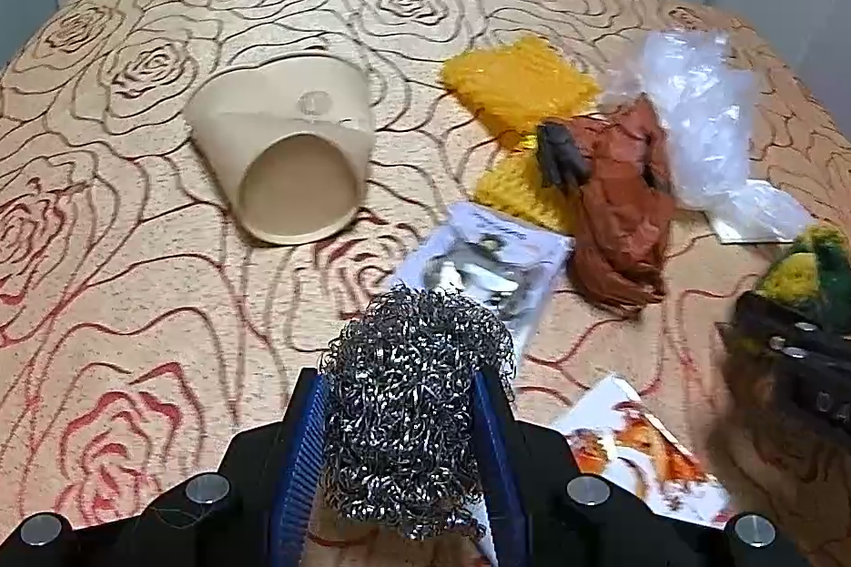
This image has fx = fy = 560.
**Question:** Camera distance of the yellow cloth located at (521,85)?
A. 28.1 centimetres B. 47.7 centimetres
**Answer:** A

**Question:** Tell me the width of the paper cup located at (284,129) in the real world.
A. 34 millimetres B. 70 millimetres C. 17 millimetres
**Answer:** B

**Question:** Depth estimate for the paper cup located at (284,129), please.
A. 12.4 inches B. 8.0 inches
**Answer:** B

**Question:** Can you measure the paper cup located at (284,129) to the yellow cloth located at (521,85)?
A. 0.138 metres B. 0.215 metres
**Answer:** A

